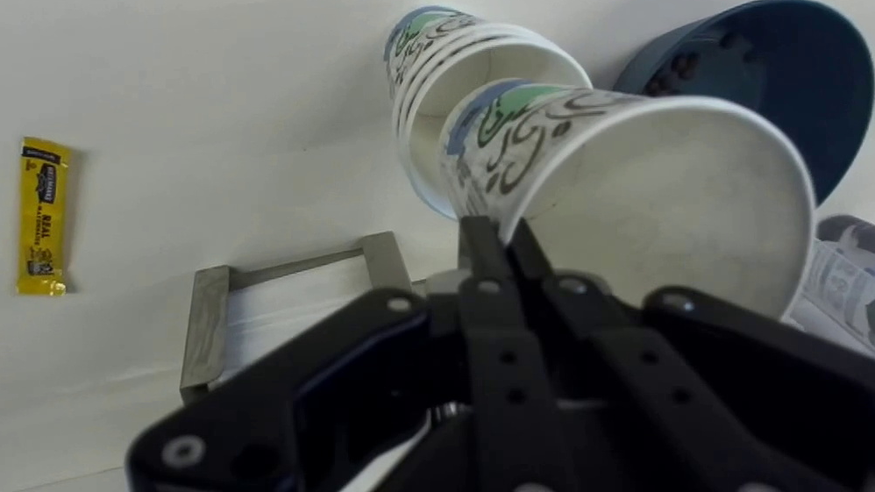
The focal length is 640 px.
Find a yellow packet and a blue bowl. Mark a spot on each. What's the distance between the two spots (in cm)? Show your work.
Yellow packet: pixel (44, 179), depth ≈ 38.2 cm
Blue bowl: pixel (776, 56), depth ≈ 41.8 cm
Offset in the image plane ≈ 46.3 cm
Depth offset = 41.8 − 38.2 = 3.6 cm
Total distance = √(offset in the image plane² + depth offset²) = √(46.3² + 3.6²) = 46.4 cm
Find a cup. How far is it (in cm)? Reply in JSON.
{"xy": [452, 50], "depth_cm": 24.3}
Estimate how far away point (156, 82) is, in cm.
37.3
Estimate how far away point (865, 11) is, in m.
0.435
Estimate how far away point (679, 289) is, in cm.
12.4
